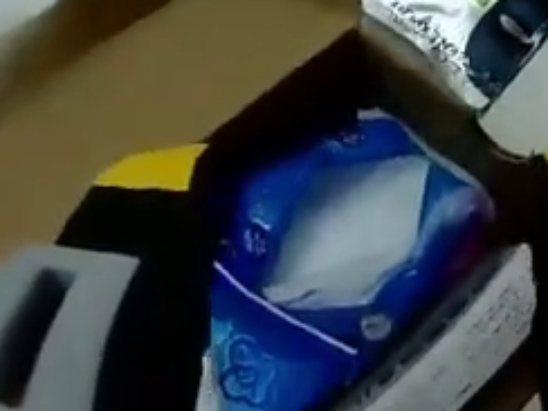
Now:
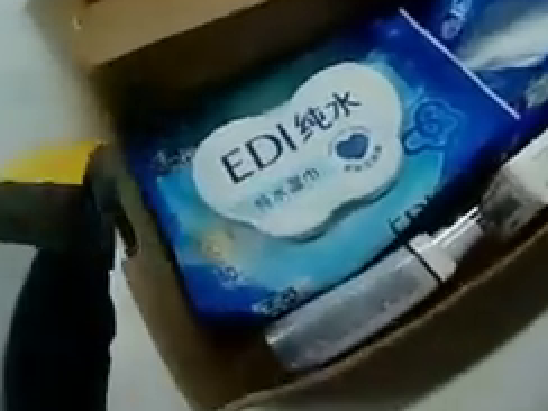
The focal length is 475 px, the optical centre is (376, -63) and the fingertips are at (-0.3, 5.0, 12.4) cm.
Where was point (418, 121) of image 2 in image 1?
[233, 363]
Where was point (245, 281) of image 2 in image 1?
out of view
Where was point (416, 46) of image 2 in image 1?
[216, 277]
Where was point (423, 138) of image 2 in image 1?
[240, 386]
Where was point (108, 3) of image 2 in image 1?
out of view
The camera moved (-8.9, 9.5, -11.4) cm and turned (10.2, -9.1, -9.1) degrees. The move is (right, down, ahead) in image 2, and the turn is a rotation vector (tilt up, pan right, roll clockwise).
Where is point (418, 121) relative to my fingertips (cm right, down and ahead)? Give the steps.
In image 1: (233, 363)
Lens distortion: too large to triangulate
Estimated depth ≈ 21.7 cm
Right of the camera ≈ 2.0 cm
Down from the camera ≈ 8.9 cm
From the fingertips = (right, down, depth) - fingertips = (2.0, 8.9, 21.7) - (-0.3, 5.0, 12.4) = (2.3, 3.9, 9.3) cm
Would closing now pinch that exact spot? no
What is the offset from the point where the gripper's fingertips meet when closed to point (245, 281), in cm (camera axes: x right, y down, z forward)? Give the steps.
In image 1: out of view, so can't triangulate
Estimated depth ≈ 15.9 cm
Right of the camera ≈ -5.6 cm
Down from the camera ≈ 14.8 cm
From the fingertips = (right, down, depth) - fingertips = (-5.6, 14.8, 15.9) - (-0.3, 5.0, 12.4) = (-5.3, 9.8, 3.5) cm
Would closing now pinch that exact spot? no
